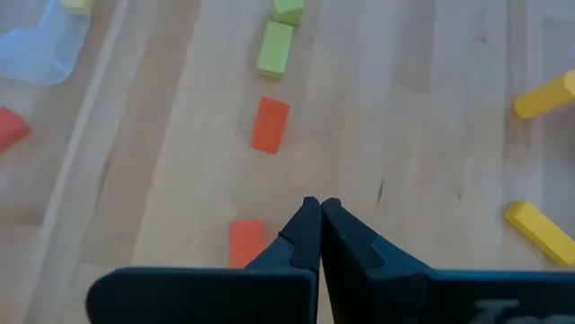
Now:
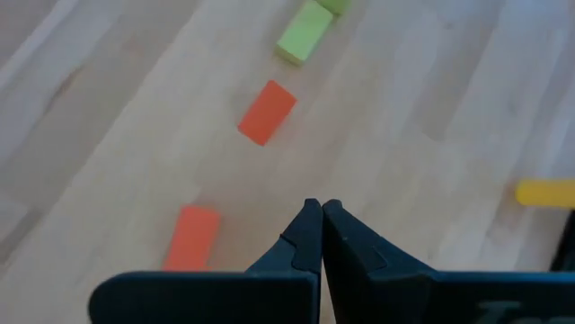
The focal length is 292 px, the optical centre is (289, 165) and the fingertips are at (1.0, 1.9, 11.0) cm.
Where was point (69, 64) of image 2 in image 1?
[106, 146]
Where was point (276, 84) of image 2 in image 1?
[267, 98]
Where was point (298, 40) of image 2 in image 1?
[272, 58]
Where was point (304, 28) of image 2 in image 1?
[273, 46]
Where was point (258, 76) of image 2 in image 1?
[251, 98]
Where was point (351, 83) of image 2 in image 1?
[329, 74]
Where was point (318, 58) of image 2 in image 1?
[294, 65]
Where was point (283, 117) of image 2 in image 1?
[283, 124]
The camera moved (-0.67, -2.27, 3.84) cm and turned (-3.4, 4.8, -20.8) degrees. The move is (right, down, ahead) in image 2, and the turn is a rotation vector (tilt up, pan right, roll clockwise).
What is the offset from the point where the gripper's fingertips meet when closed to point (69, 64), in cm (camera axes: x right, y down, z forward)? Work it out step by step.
Match in image 1: (106, 146)
Lens distortion: small
With the camera's turn undone = (106, 146) rotated by (3.4, -4.8, 20.8) degrees = (92, 54)
Parallax in x = 92 - 69 = 23 px
Pixels from centre = 92 - 289 = -197 px
Depth = (focal length * move right - pixels from centre * move ahead) / parallax = (292 * (-0.67) - (-197) * 3.84) / 23 = (-195.64 - (-756.48)) / 23 = 560.84 / 23 = 24.4 cm
Right of the camera ≈ -18.7 cm
Down from the camera ≈ -8.5 cm
From the fingertips = (right, down, depth) - fingertips = (-18.7, -8.5, 24.4) - (1.0, 1.9, 11.0) = (-19.7, -10.4, 13.4) cm
Between the fingers? no
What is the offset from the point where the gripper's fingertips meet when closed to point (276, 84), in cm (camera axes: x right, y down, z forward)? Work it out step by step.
Match in image 1: (267, 98)
Lens distortion: small, but the parallax is too slight for a reliable depth
Depth ≈ 25.8 cm
Right of the camera = (x - centre x) * depth / focal length = (276 - 289) * 25.8 / 292 = -1.1 cm
Down from the camera = (y - centre y) * depth / focal length = (84 - 165) * 25.8 / 292 = -7.2 cm
From the fingertips = (right, down, depth) - fingertips = (-1.1, -7.2, 25.8) - (1.0, 1.9, 11.0) = (-2.1, -9.1, 14.8) cm
Between the fingers? no
